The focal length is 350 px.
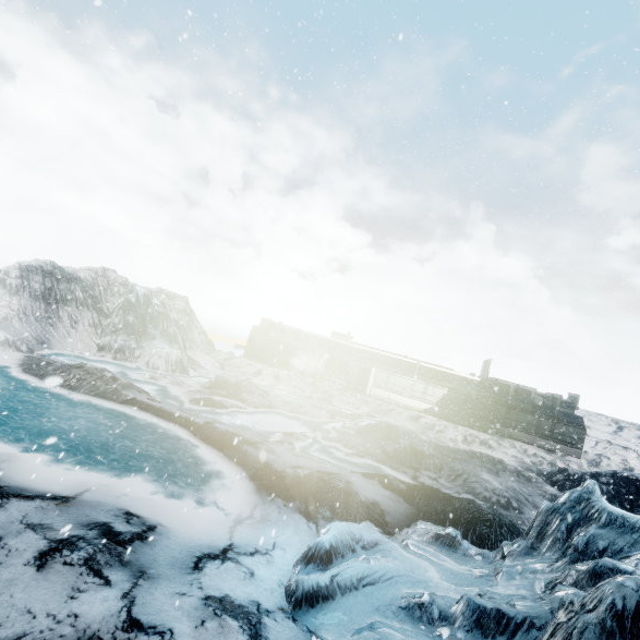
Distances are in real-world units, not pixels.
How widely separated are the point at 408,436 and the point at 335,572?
42.7 ft

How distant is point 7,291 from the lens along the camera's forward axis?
2019 cm

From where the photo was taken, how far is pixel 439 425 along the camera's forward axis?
2857 cm

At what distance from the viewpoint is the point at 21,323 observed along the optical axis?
64.7 feet

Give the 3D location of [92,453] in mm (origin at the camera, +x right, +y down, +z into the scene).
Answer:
(-6823, 3996, 10239)

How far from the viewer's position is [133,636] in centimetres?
452

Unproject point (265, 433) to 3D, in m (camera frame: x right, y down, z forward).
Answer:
(-2.66, 5.51, 16.83)

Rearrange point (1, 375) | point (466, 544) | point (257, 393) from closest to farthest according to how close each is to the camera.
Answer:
point (466, 544), point (1, 375), point (257, 393)

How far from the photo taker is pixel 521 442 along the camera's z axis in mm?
31266

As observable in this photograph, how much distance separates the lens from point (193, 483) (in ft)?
33.2

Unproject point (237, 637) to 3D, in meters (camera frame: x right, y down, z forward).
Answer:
(-1.18, 4.52, 4.96)

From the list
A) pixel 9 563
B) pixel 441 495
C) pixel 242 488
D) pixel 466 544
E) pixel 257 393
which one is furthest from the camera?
pixel 257 393

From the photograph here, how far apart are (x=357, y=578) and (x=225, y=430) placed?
8393mm

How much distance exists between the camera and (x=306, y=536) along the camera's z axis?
853 cm

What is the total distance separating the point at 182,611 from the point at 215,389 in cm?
1683

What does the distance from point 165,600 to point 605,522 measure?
7602 mm

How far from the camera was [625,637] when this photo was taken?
3.30 m

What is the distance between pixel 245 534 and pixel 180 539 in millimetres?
1504

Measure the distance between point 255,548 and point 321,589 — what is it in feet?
6.12

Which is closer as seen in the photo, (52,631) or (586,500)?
(52,631)

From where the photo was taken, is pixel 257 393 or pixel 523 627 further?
pixel 257 393

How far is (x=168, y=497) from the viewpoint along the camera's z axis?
29.3 ft

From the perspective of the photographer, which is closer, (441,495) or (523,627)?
(523,627)
